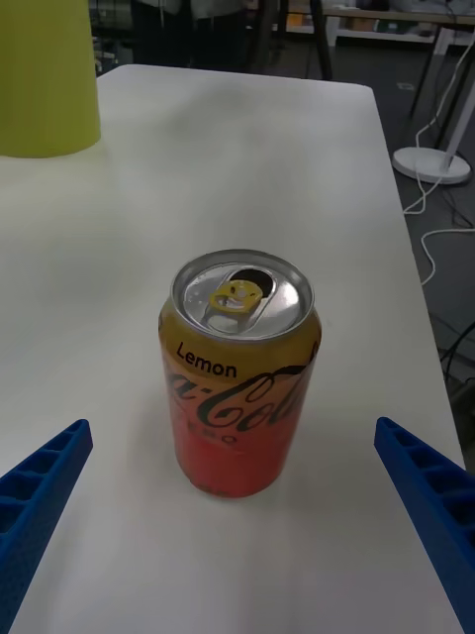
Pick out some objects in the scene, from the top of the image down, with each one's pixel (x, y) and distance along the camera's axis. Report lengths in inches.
1. yellow-green container: [48, 92]; 19.2 in
2. white round stand base: [428, 161]; 97.6 in
3. red and gold soda can: [239, 331]; 5.4 in

